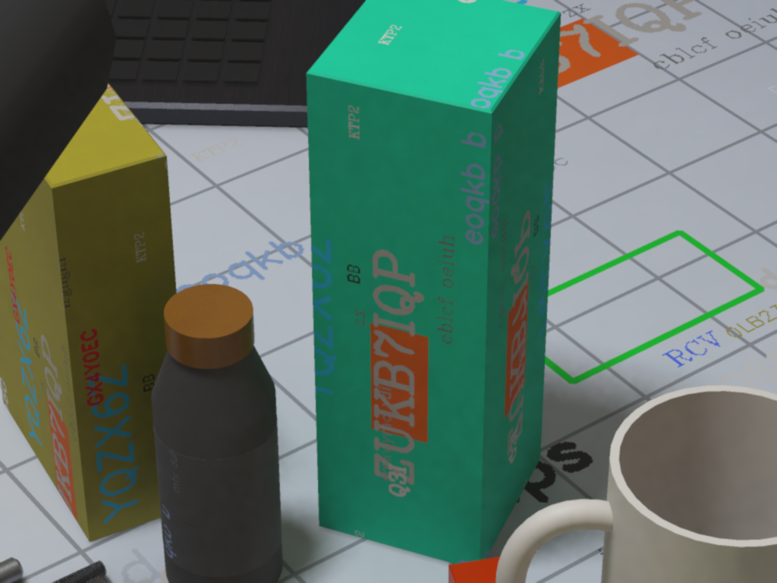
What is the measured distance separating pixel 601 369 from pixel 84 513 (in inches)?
8.71

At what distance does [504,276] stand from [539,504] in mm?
125

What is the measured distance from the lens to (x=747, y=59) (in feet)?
3.785

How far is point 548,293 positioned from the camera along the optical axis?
100.6 centimetres

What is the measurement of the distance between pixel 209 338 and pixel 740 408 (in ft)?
0.590

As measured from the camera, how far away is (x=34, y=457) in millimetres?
924

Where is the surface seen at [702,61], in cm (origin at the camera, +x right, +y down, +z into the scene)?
(15.1, -11.1, 115.3)

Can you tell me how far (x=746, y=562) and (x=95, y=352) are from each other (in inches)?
9.45

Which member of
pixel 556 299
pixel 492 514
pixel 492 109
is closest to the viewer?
pixel 492 109

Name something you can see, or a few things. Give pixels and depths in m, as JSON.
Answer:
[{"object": "box", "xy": [431, 267], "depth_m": 0.798}]

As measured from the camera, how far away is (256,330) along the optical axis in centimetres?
98.7

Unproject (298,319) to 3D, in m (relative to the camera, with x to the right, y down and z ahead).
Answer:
(-0.037, 0.012, 0.992)

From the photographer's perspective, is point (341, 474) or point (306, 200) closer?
point (341, 474)

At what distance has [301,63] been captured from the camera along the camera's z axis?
3.706 ft

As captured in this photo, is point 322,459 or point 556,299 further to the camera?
point 556,299

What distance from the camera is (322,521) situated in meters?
0.889

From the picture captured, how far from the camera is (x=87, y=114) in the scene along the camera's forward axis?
0.658 metres

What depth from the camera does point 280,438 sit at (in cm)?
93.2
